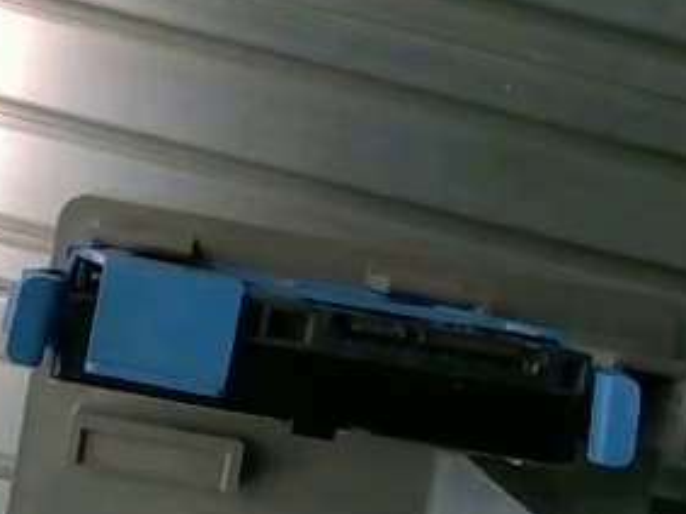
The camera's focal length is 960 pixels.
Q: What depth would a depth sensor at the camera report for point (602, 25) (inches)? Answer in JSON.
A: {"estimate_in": 13.6}
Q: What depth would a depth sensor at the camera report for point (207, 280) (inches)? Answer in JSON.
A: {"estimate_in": 6.9}
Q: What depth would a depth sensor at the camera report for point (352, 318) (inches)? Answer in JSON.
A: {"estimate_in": 7.2}
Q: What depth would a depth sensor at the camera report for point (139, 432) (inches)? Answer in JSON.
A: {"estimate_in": 12.2}
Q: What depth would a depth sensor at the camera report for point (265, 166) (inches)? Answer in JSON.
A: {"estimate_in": 13.0}
